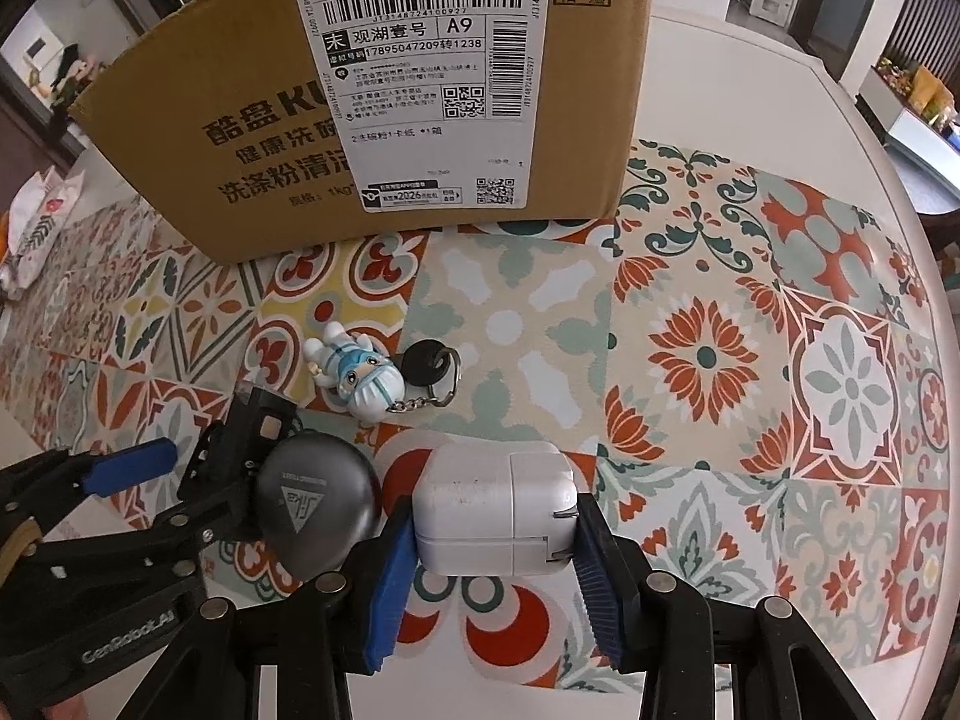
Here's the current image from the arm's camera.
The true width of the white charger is 0.043 meters.
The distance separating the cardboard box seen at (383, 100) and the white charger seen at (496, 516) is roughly 0.140 meters.
